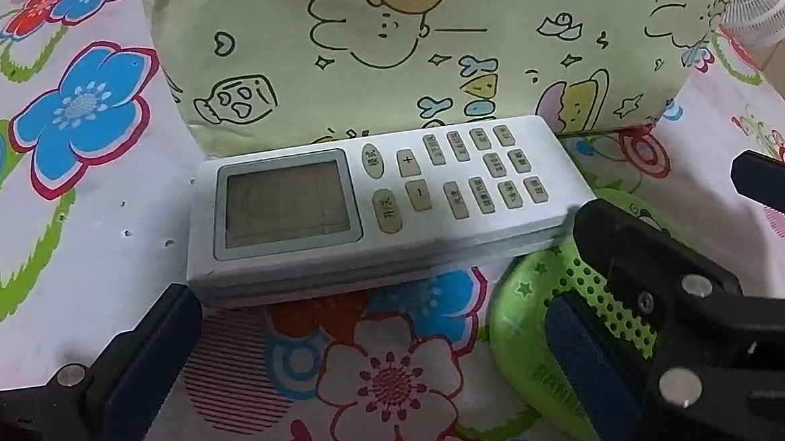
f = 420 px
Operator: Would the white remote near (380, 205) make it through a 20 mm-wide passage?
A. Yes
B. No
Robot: B
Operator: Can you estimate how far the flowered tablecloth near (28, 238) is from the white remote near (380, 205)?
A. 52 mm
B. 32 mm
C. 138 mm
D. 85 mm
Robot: C
